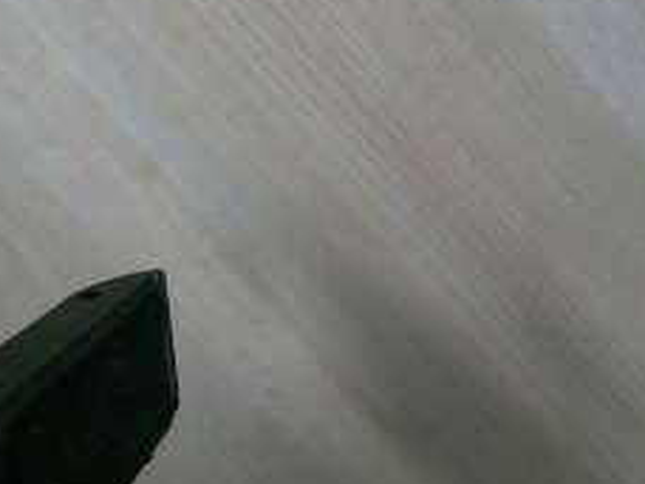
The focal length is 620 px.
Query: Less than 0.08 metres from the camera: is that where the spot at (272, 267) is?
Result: no
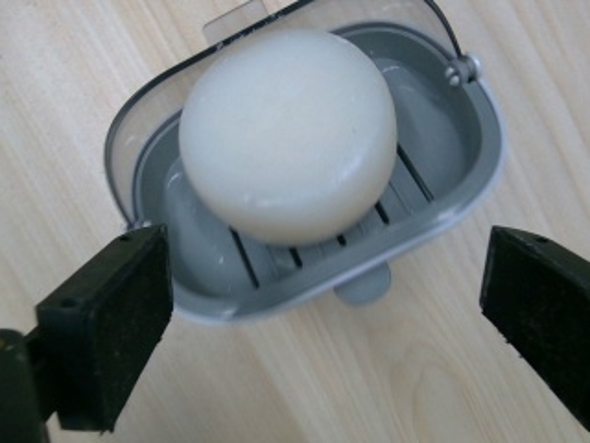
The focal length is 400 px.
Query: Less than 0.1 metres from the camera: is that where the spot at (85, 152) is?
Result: no
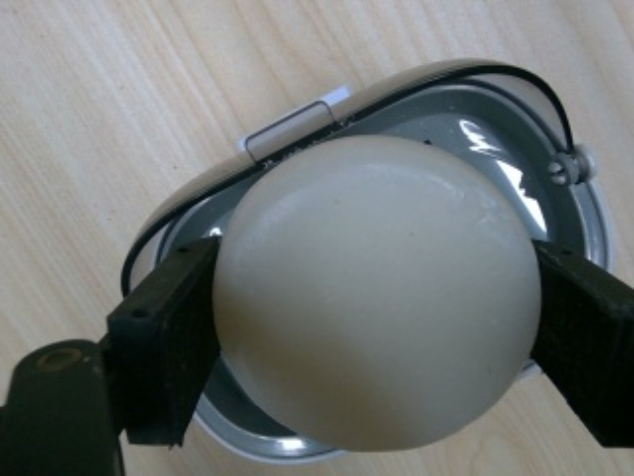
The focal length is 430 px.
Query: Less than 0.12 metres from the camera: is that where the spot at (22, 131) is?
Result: no
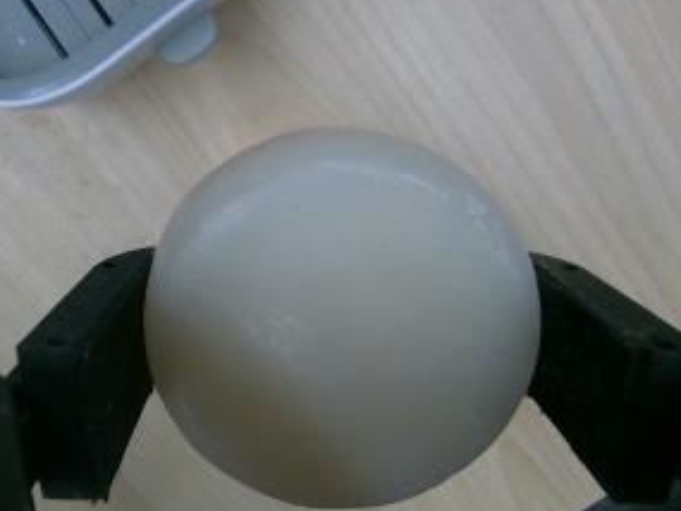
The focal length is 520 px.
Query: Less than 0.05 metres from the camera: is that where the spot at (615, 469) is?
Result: no
